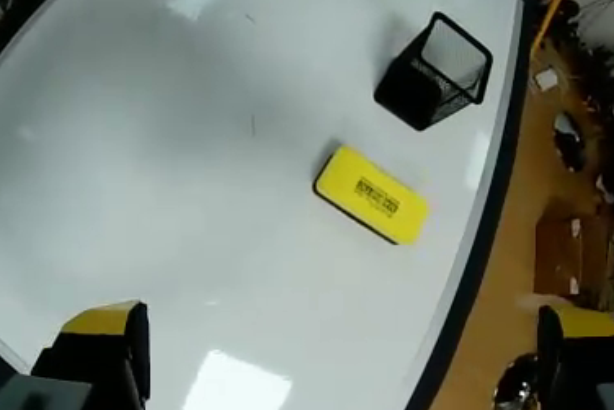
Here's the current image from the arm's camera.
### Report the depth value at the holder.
About 29.7cm from the camera.

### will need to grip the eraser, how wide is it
About 5.3cm.

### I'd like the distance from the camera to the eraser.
Roughly 31.9cm from the viewpoint.

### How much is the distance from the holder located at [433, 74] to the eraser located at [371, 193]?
I'd say 12.4cm.

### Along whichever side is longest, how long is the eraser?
11.2cm, roughly.

